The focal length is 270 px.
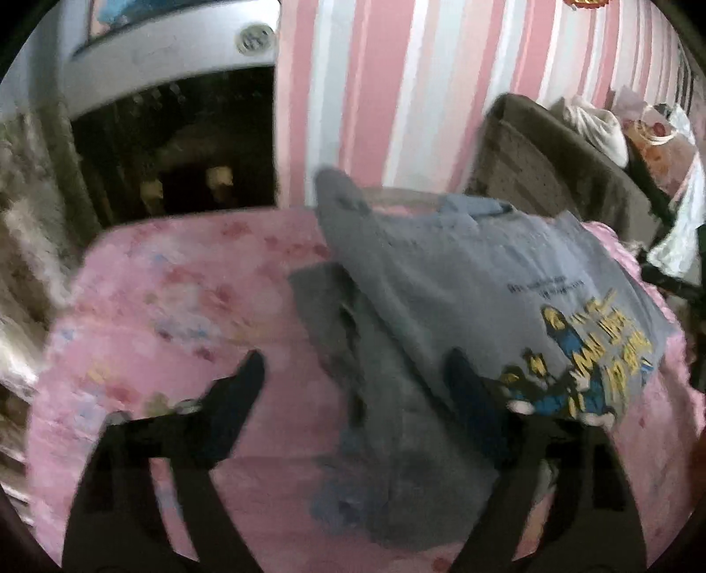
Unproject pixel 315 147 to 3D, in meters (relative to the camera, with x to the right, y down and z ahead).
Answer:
(-0.102, -0.370, 0.674)

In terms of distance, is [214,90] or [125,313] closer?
[125,313]

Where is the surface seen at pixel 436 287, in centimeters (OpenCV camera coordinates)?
(5.3, 0.2, 16.8)

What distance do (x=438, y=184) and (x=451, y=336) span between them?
0.829m

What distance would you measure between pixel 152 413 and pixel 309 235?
223mm

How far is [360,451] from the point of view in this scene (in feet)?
0.467

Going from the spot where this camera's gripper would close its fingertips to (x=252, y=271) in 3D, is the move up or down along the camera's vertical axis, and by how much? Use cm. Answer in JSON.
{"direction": "up", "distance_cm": 4.5}

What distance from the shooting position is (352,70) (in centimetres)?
52.9

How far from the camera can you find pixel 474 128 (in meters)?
0.709

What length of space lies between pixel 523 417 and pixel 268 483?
5.45 inches

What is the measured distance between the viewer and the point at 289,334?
196 mm

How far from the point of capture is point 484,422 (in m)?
0.070

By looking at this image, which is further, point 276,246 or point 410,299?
point 276,246

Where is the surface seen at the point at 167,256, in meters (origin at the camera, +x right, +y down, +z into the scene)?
(-0.191, -0.028, 0.234)

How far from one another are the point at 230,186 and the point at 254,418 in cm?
40.3

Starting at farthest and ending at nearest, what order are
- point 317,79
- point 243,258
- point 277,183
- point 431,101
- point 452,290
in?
point 431,101 → point 317,79 → point 277,183 → point 243,258 → point 452,290

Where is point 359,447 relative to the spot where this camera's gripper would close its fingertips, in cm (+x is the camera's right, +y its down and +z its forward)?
(0.4, 6.5, 1.4)

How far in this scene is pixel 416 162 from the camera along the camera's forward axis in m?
0.773

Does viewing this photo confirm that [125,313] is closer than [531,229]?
Yes

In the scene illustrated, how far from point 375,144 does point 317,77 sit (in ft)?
0.853

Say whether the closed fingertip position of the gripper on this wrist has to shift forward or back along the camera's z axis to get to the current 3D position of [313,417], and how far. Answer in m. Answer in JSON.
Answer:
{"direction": "forward", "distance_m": 0.024}

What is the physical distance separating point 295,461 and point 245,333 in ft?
0.328

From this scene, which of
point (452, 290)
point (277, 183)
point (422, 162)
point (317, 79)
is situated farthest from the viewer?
point (422, 162)

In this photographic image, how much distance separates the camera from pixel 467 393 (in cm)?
8.4

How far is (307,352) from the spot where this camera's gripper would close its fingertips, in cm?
6.7

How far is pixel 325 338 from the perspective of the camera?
17.5 centimetres

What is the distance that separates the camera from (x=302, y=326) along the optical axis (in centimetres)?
20.3
